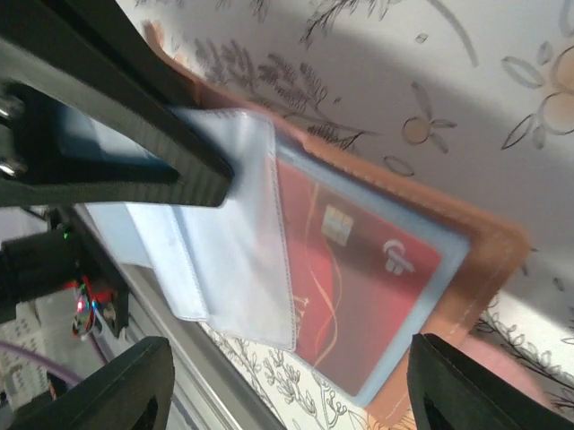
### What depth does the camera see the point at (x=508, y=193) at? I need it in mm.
I'd estimate 101 mm.

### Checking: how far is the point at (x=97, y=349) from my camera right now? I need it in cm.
43.2 cm from the camera.

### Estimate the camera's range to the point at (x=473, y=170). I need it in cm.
Roughly 10.6 cm.

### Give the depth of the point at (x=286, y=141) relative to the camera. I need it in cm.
The point at (x=286, y=141) sits about 11.6 cm away.

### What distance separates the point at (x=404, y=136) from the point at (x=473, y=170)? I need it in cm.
Somewhere around 2.3 cm.

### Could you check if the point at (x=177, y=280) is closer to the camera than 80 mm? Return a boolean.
false

